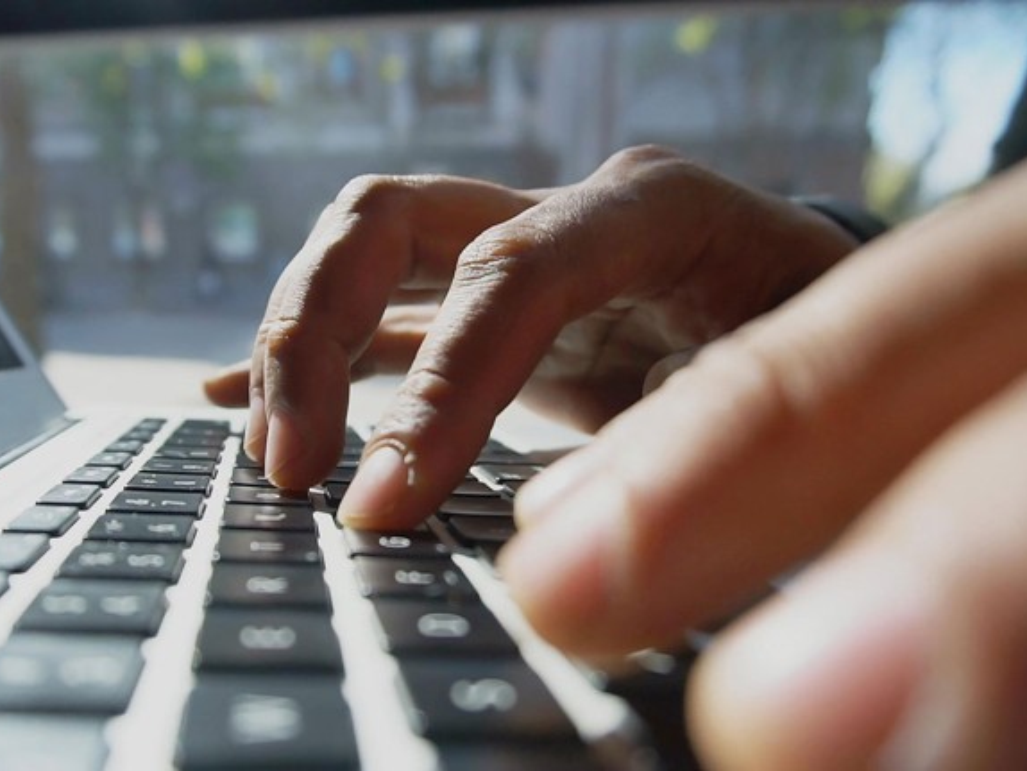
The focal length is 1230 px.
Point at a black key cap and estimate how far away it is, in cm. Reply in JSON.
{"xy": [56, 675], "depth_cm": 10.7}
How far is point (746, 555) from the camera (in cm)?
10.7
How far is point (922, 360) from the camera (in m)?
0.105
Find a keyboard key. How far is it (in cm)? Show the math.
Pixel: (482, 702)
Opposite edges: (403, 684), (573, 725)
Size in the image = sqrt((573 - 403)^2 + (725 - 684)^2) = 175 px
Physical size: about 1.5 cm
Distance = focal length * physical size / size in the image = 1230 * 1.5 / 175 = 10.5 cm
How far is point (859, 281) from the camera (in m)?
0.109
